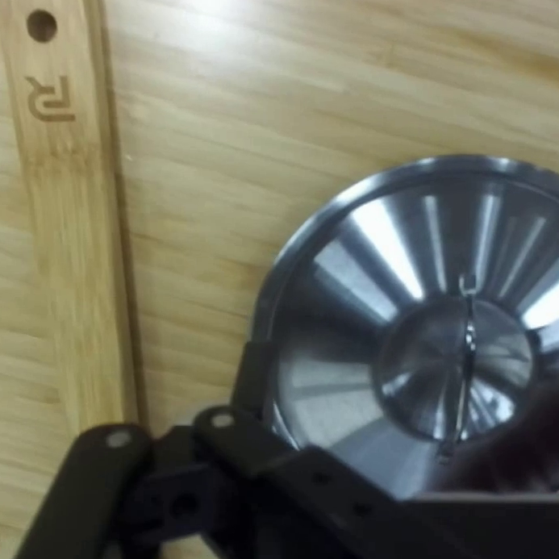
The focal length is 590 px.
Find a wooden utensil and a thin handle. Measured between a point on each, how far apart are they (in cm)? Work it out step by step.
Wooden utensil: pixel (70, 218), depth ≈ 15.9 cm
Thin handle: pixel (469, 344), depth ≈ 16.4 cm
Gap in the image plane ≈ 11.4 cm
Depth gap = 16.4 - 15.9 = 0.5 cm
Straight-line distance = √(gap in the image plane² + depth gap²) = √(11.4² + 0.5²) = 11.4 cm
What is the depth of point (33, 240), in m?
0.17
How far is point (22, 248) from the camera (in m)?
0.17
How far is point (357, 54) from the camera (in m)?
0.15
